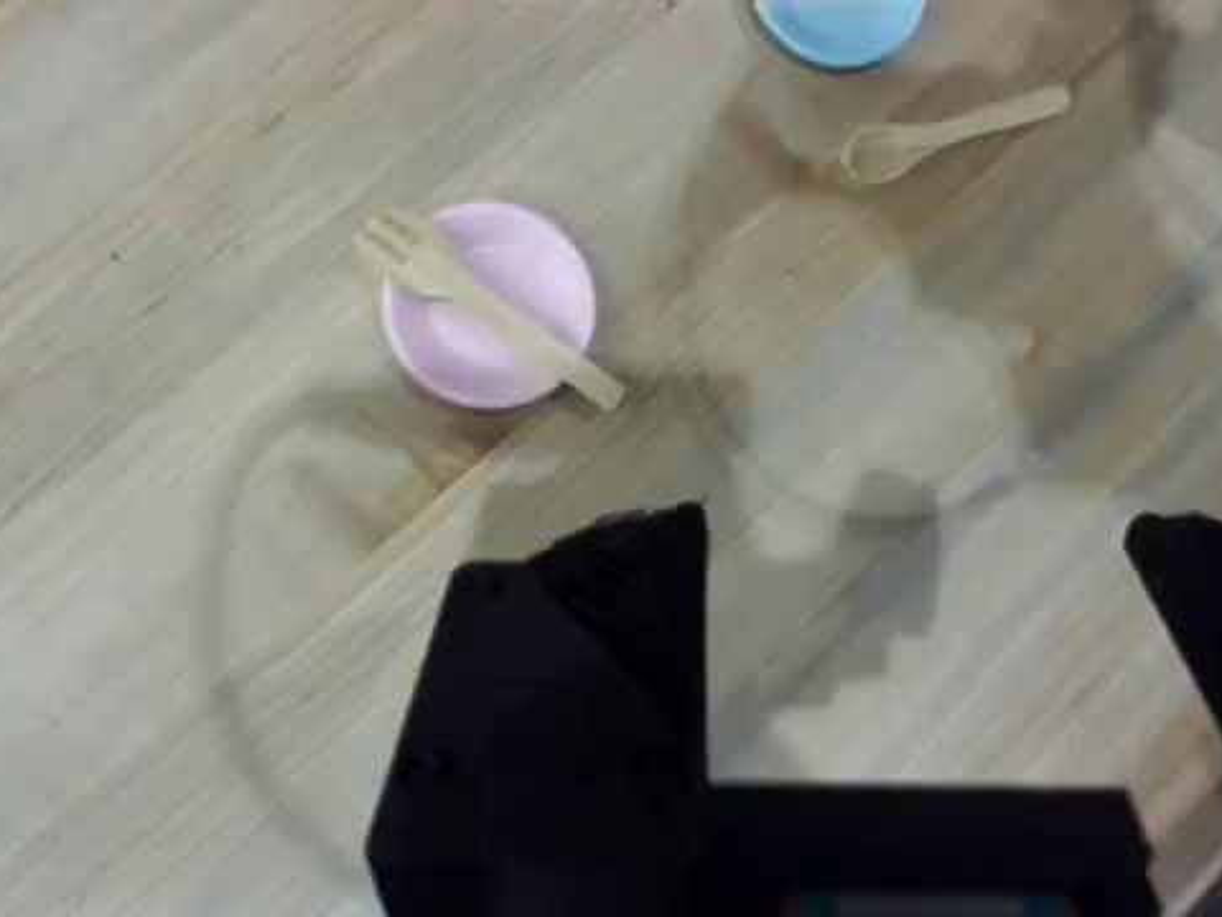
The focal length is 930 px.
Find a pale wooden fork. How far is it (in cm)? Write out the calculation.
Position in the image: (403, 245)
Opposite edges: (369, 222), (620, 401)
Size in pixels = √((620 − 369)² + (401 − 222)²) = 308 px
Actual size ≈ 11.4 cm
Depth = focal length × actual size / size in pixels = 930 × 11.4 / 308 = 34.4 cm
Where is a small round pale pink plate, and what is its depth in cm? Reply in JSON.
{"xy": [523, 258], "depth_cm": 36.0}
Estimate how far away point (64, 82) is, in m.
0.34
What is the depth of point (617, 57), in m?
0.38
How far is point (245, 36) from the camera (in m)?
0.35
